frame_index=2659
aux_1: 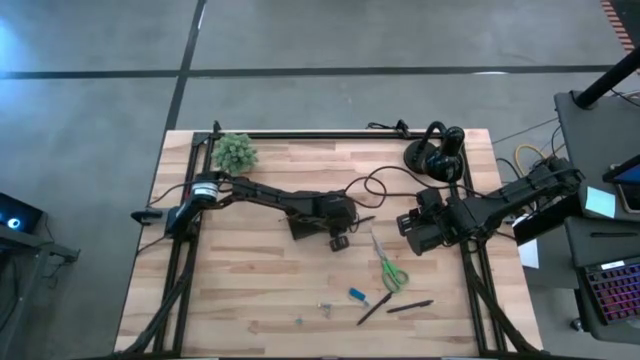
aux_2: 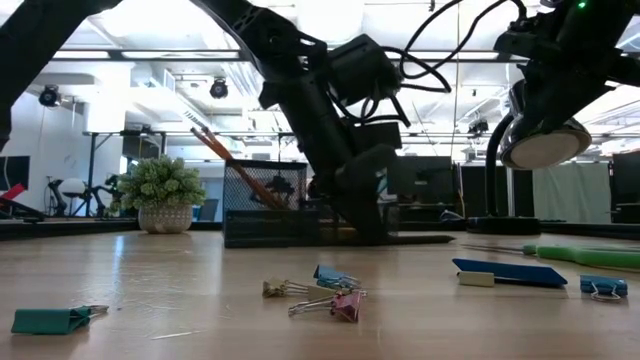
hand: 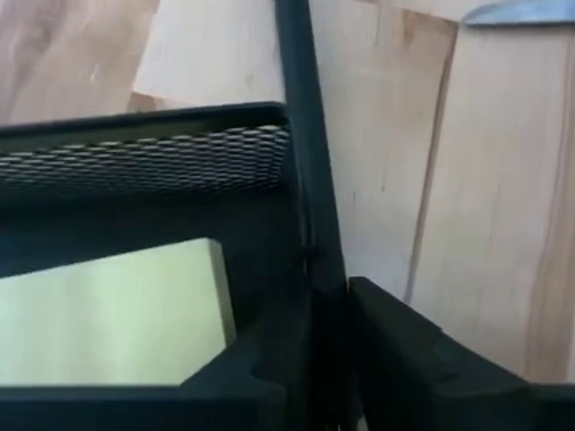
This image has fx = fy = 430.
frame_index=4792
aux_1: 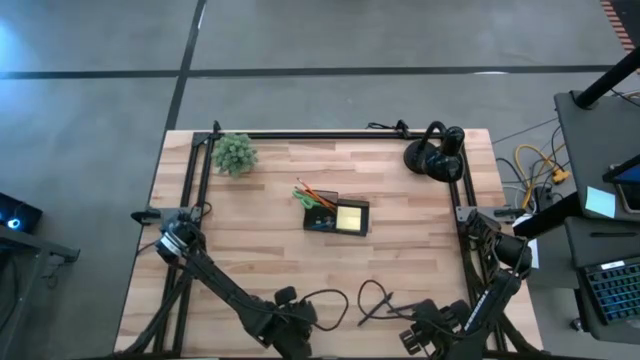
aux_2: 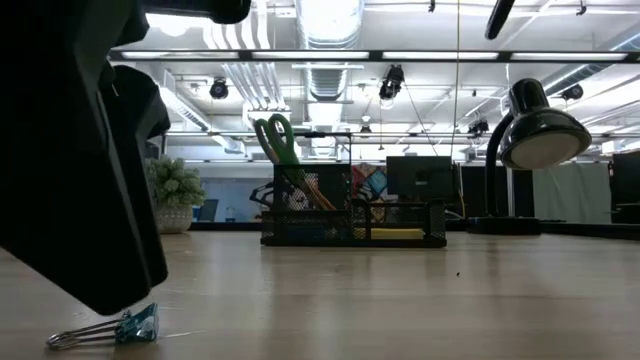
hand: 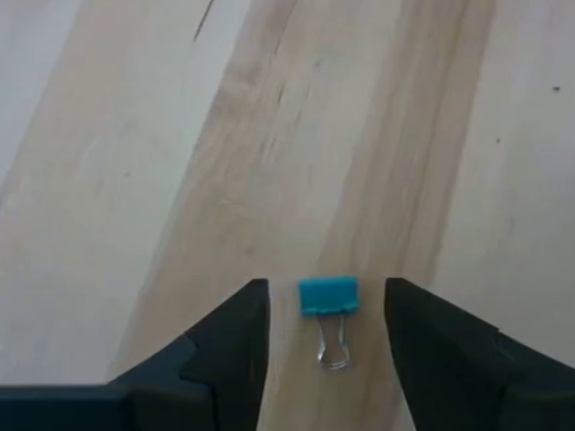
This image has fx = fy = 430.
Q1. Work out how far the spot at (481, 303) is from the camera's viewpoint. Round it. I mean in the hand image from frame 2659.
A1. Its depth is about 0.10 meters.

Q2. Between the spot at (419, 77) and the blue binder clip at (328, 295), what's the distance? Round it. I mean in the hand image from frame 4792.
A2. ~0.07 meters

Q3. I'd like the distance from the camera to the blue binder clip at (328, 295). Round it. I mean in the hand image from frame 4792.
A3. The depth is 0.12 meters.

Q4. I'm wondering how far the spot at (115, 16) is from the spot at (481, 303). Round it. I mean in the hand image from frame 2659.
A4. roughly 0.12 meters

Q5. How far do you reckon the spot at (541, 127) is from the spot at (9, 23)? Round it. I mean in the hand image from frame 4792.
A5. About 0.16 meters.

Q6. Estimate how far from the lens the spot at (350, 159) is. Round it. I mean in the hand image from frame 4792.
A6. Roughly 0.13 meters from the viewpoint.

